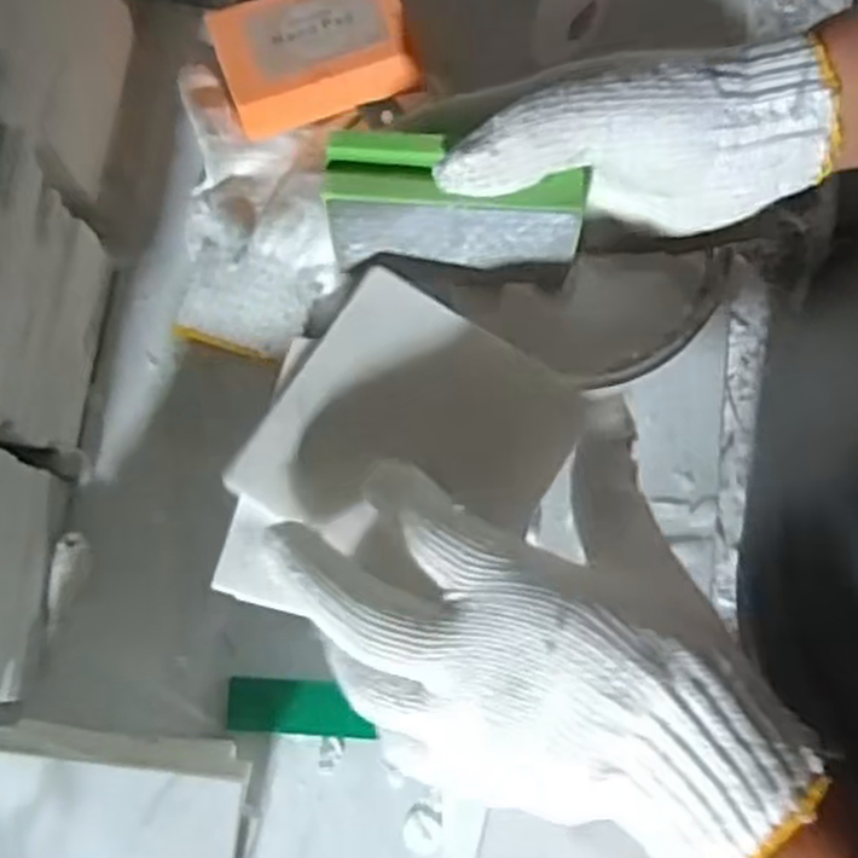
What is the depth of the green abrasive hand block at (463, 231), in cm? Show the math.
Edge pixels: (320, 191), (588, 189)
Real span ≈ 9.9 cm
Span in the image = sqrt((588 - 320)^2 + (191 - 189)^2) = 268 px
Focal length ≈ 960 px
Distance = focal length * real span / span in the image = 960 * 9.9 / 268 = 35.5 cm
